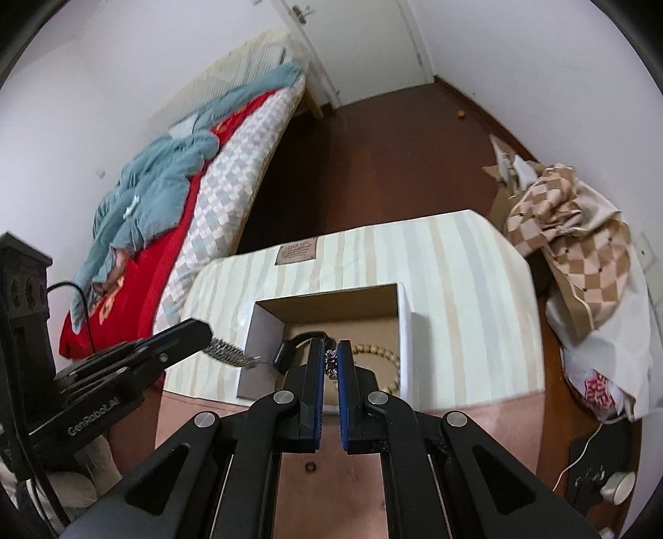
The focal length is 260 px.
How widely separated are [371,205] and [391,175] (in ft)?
0.717

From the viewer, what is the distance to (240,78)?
58.05 inches

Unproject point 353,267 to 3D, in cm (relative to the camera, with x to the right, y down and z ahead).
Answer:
(3.3, -2.1, 36.1)

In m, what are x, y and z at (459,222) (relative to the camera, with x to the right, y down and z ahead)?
(0.183, -0.084, 0.321)

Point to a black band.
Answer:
(286,353)

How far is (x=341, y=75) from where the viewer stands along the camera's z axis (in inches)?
62.85

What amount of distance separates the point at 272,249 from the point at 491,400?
0.414 meters

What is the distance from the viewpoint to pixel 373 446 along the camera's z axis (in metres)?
0.066

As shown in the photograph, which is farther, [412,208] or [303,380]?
[412,208]

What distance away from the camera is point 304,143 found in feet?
5.474

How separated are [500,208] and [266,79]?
1600mm

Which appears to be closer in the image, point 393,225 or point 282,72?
point 393,225

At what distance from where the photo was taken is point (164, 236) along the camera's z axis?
62.1cm

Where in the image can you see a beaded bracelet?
[379,353]

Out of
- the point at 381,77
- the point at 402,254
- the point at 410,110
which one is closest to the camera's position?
the point at 402,254

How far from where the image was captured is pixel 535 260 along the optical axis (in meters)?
0.485

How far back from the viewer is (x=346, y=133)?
59.73 inches

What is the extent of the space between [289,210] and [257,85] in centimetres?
98.6

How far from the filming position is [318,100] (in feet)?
5.969
